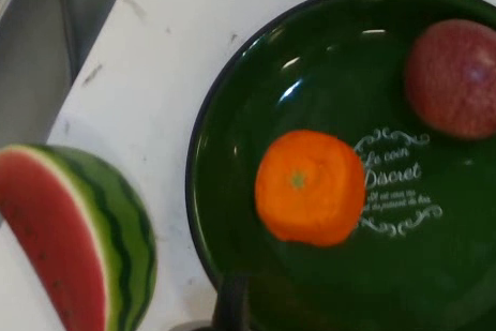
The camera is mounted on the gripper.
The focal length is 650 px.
Q: Next: overall length of the watermelon slice. (in centimetres)
A: 12 cm
Q: Width of the watermelon slice please. (in centimetres)
A: 8 cm
Q: depth of the watermelon slice
(in centimetres)
A: 37 cm
Q: Estimate how far from the lens the green plate is. (in centimetres)
A: 36 cm
